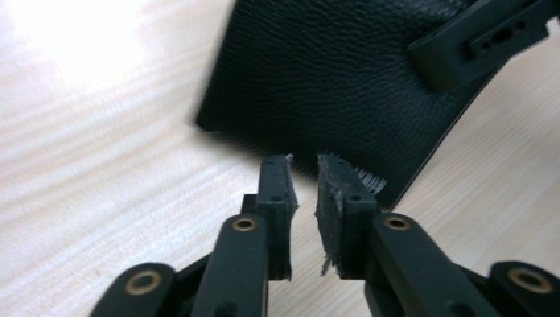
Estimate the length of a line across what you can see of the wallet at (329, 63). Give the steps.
Physical size ≈ 11.7 cm
Opposite edges: (230, 21), (457, 118)
Size in pixels = √((457 − 230)² + (118 − 21)²) = 247 px
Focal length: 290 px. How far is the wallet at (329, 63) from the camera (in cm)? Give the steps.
Distance from the camera = focal length × physical size / size in pixels = 290 × 11.7 / 247 = 13.7 cm
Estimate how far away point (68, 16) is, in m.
0.177
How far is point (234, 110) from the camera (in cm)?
15.0
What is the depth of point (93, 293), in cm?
12.3
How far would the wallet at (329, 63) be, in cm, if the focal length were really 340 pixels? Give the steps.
Distance from the camera = focal length × physical size / size in pixels = 340 × 11.7 / 247 = 16.1 cm
